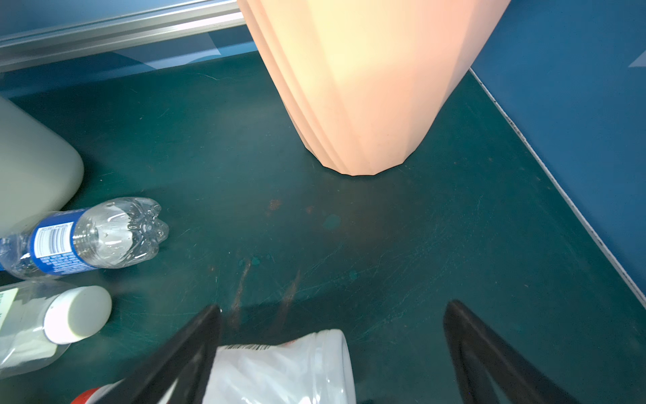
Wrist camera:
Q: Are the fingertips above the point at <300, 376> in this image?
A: Yes.
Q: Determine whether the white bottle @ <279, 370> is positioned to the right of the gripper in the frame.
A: No.
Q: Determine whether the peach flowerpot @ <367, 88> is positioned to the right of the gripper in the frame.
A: Yes.
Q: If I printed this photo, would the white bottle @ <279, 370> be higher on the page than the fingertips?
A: No.
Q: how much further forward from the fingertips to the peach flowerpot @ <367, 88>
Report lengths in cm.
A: Approx. 9.1 centimeters.
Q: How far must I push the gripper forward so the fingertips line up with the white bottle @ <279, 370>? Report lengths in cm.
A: Approx. 1.6 centimeters.
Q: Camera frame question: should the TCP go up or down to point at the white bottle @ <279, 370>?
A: Down.
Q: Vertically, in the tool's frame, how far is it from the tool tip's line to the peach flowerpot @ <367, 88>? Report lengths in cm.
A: Up by 7.5 centimeters.
